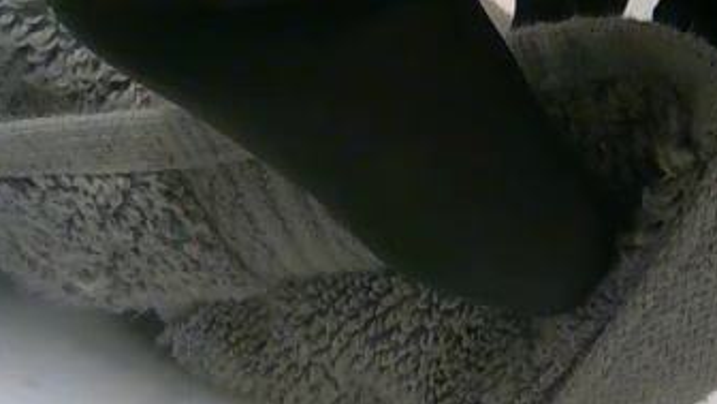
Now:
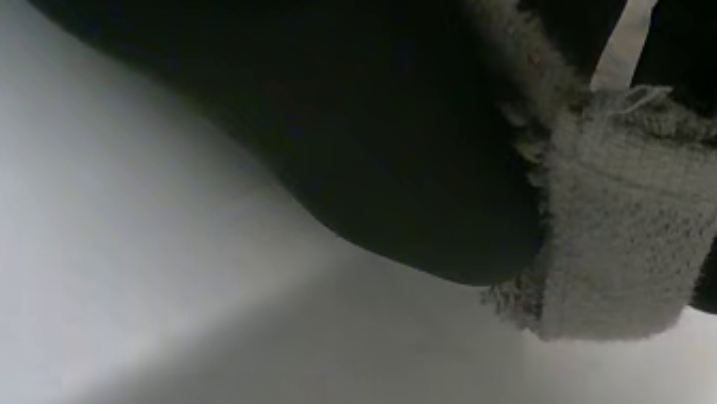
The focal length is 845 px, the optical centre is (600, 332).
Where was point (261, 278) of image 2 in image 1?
hidden
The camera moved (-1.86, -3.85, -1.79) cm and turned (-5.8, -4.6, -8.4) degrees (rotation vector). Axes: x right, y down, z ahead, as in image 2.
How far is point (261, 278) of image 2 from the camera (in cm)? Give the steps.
Same point in image 1: hidden, so can't triangulate
Estimated depth ≈ 18.5 cm
